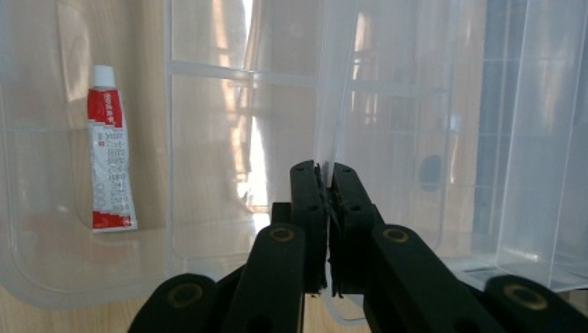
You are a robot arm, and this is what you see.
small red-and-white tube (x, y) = [110, 160]
